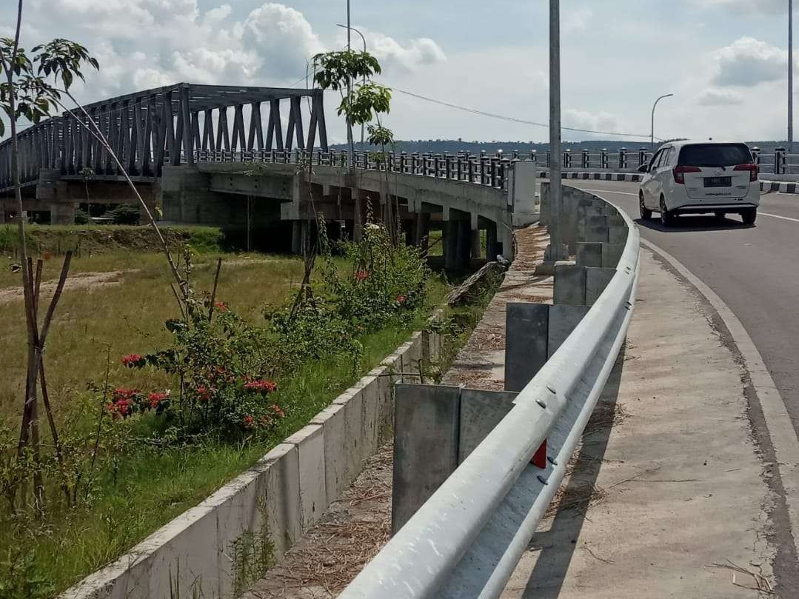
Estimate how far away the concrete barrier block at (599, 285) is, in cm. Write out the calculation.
Endpoints: (590, 267), (590, 306)
Real span ≈ 23.0 cm
Span in the image = 306 − 267 = 39 px
Focal length ≈ 1100 px
Distance = focal length × real span / span in the image = 1100 × 23.0 / 39 = 648.7 cm
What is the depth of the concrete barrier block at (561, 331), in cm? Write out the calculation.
Endpoints: (551, 304), (551, 356)
Real span ≈ 25.3 cm
Span in the image = 356 − 304 = 52 px
Distance = focal length × real span / span in the image = 1100 × 25.3 / 52 = 535.2 cm
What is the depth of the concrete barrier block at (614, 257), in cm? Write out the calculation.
Endpoints: (612, 243), (612, 270)
Real span ≈ 25.2 cm
Span in the image = 270 − 243 = 27 px
Distance = focal length × real span / span in the image = 1100 × 25.2 / 27 = 1026.7 cm
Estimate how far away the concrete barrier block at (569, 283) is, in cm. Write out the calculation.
Endpoints: (569, 262), (569, 305)
Real span ≈ 25.2 cm
Span in the image = 305 − 262 = 43 px
Distance = focal length × real span / span in the image = 1100 × 25.2 / 43 = 644.7 cm
